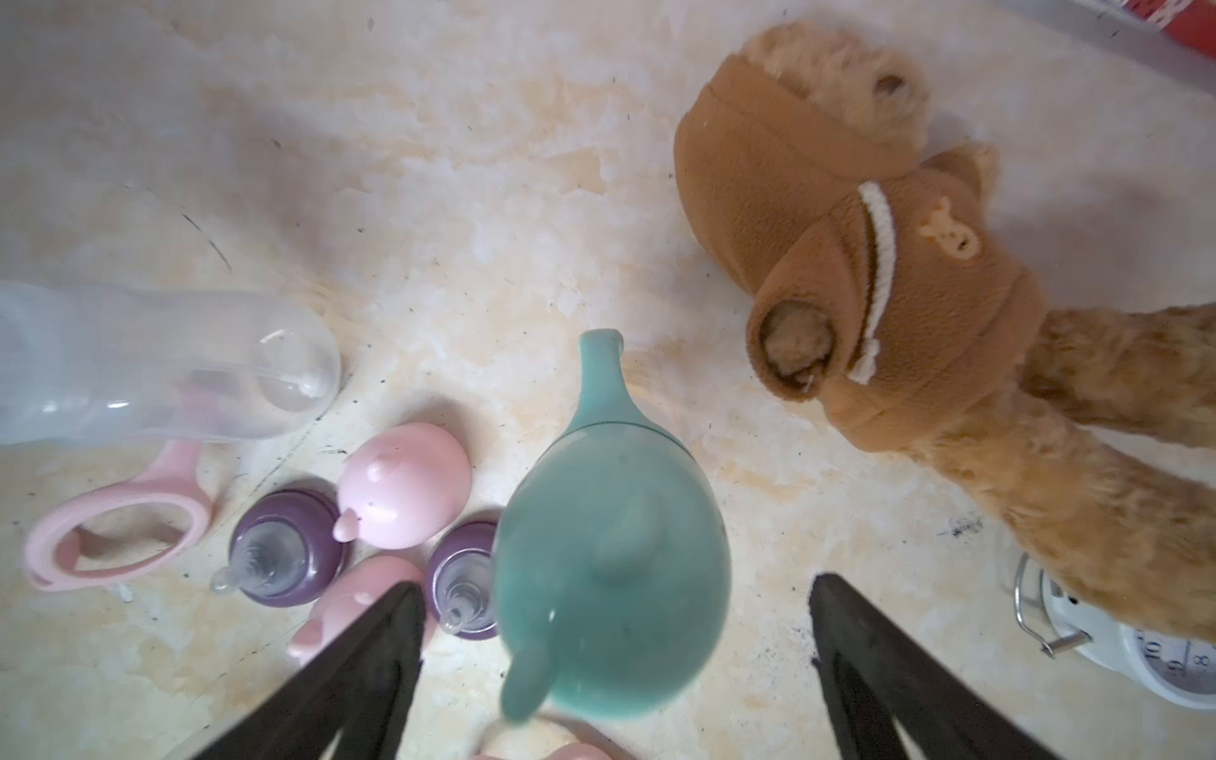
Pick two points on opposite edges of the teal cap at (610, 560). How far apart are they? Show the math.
Actual size ≈ 13.1 cm
Opposite edges: (596, 329), (620, 717)
Size in pixels = √((620 − 596)² + (717 − 329)²) = 389 px
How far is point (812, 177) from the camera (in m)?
0.19
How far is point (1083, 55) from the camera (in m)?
0.28
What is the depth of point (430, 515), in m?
0.24
